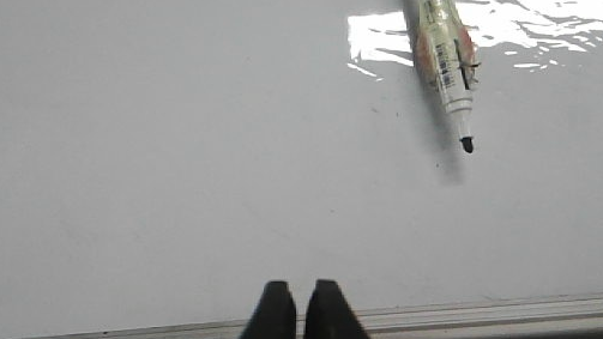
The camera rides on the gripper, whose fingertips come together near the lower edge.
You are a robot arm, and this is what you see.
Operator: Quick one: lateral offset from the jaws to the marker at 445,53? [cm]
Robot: 7.7 centimeters right
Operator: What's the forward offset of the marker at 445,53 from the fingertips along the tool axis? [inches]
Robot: 7.9 inches
